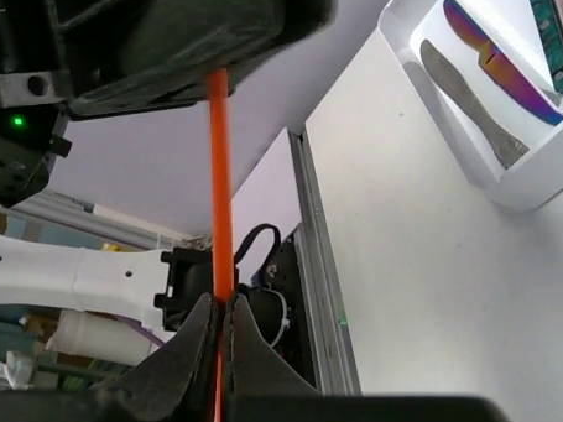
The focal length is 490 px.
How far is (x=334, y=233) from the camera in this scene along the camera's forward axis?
1.735 feet

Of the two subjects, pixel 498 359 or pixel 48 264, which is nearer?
pixel 498 359

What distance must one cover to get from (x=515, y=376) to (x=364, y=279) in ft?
0.576

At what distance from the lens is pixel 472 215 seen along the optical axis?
375mm

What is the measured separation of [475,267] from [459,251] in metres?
0.021

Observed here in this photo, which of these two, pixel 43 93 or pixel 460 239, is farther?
pixel 460 239

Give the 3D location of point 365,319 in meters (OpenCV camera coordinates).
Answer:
(0.075, 0.099, 0.437)

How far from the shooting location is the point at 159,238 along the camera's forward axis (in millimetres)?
853

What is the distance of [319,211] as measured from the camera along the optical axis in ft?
1.873

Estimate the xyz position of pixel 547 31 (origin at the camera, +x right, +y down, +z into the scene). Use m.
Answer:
(0.182, -0.123, 0.356)

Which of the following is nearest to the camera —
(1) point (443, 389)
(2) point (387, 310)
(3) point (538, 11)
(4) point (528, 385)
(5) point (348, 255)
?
(4) point (528, 385)

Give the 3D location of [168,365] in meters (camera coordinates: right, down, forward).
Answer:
(-0.021, 0.028, 0.086)

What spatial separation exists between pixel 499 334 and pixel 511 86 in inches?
7.24

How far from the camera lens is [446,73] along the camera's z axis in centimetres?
45.3

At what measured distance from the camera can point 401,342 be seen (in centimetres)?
39.1

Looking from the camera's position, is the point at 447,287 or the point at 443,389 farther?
the point at 447,287

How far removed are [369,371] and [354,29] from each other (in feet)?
1.401

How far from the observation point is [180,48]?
0.120 meters

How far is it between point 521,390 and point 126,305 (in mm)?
326

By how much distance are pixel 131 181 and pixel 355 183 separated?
0.410 m

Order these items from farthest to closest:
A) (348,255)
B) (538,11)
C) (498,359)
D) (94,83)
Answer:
(348,255) → (538,11) → (498,359) → (94,83)

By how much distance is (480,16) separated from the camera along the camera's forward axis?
1.420ft

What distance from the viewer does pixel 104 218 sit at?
0.806m
